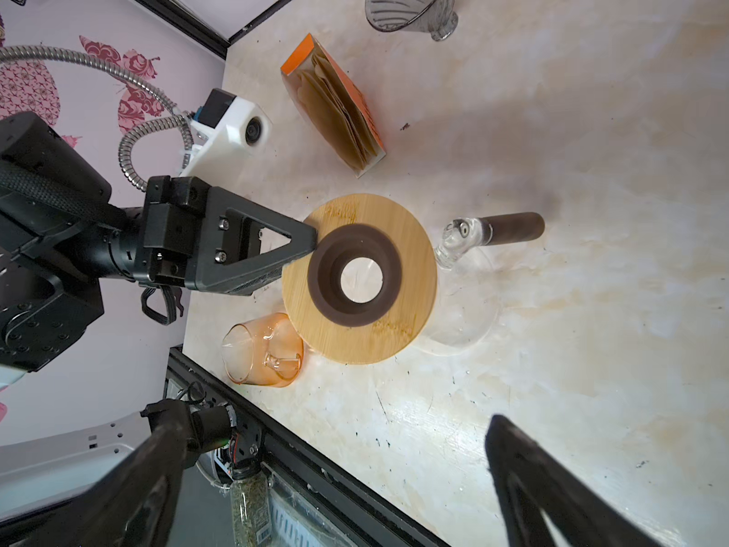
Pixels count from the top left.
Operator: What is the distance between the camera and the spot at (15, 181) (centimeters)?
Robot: Around 15.4 centimeters.
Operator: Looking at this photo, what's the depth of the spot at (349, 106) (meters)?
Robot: Looks like 0.368 meters.
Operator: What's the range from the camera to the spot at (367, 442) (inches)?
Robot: It's about 15.0 inches away.
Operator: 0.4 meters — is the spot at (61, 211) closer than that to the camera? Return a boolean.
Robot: True
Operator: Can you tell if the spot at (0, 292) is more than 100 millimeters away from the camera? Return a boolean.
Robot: True
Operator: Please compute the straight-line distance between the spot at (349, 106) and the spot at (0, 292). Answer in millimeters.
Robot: About 361 millimeters apart.
